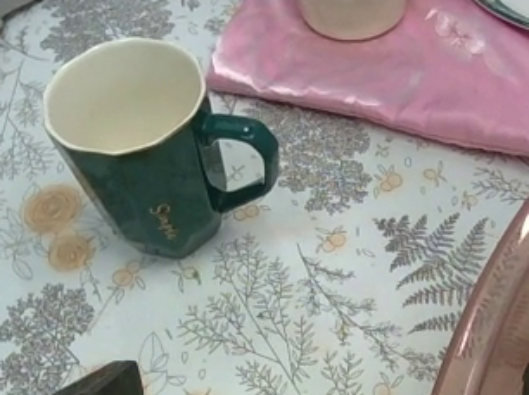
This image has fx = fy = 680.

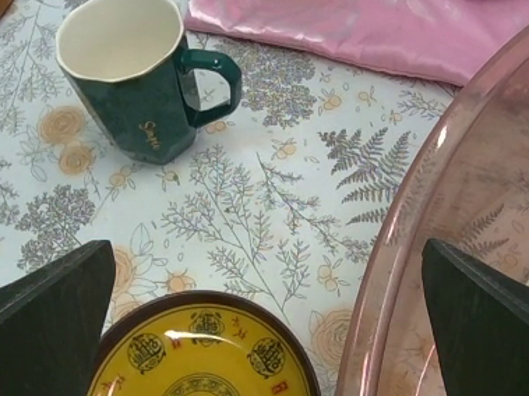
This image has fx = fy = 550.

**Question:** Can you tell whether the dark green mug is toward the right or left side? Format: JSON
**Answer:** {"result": "left"}

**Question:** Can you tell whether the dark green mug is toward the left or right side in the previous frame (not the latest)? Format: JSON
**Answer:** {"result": "left"}

